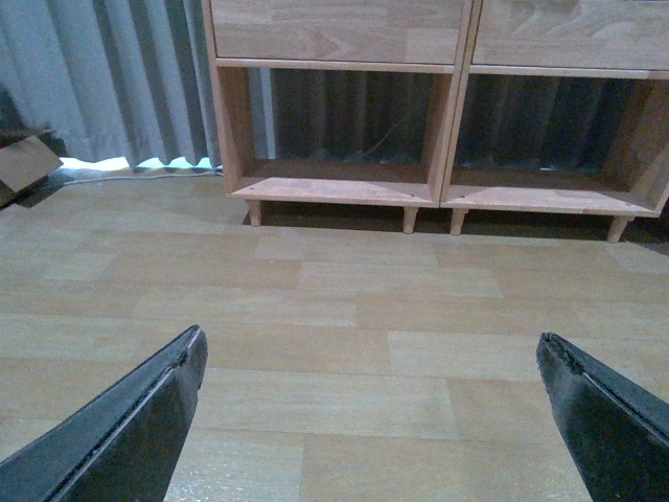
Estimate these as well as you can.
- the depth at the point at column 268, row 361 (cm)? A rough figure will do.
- Its depth is about 80 cm.
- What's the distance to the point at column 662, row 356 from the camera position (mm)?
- Approximately 837 mm.
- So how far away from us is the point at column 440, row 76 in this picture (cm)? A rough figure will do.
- Roughly 111 cm from the viewpoint.
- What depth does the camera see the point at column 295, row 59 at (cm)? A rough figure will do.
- Its depth is about 96 cm.
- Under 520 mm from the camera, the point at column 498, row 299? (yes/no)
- No
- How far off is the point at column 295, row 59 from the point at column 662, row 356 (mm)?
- About 1010 mm, straight-line.
